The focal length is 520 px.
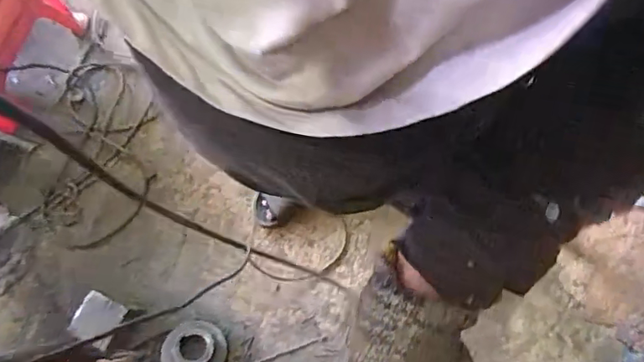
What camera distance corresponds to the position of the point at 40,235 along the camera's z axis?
52.64 inches

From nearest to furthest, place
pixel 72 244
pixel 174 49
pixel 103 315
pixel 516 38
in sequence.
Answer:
1. pixel 516 38
2. pixel 174 49
3. pixel 103 315
4. pixel 72 244

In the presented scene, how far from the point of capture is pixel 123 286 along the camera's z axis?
4.257 ft

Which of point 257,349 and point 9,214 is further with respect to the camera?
point 9,214

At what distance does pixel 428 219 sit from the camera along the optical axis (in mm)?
311

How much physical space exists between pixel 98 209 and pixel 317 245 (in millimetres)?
553

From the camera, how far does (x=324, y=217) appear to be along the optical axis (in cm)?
127.8

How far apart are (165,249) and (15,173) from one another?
1.417 ft

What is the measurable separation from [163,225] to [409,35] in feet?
3.941

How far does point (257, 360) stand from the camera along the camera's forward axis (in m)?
1.211

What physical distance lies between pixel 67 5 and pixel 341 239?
96.7 cm

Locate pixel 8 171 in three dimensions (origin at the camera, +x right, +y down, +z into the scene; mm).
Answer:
(-787, -25, 1375)

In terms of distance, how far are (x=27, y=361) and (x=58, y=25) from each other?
2.728 ft

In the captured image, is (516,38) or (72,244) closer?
(516,38)

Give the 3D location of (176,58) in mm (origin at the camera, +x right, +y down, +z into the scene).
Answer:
(-70, -59, 255)

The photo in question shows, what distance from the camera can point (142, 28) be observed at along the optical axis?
248 mm

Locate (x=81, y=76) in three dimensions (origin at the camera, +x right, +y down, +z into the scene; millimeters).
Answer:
(-632, -277, 1422)

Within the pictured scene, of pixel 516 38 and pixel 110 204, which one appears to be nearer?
pixel 516 38

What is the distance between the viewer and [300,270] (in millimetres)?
1272

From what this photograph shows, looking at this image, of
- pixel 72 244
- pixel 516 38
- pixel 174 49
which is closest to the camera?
pixel 516 38

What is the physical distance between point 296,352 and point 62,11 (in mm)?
1031

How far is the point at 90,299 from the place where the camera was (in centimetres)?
119.6

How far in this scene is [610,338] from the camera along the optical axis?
3.806ft
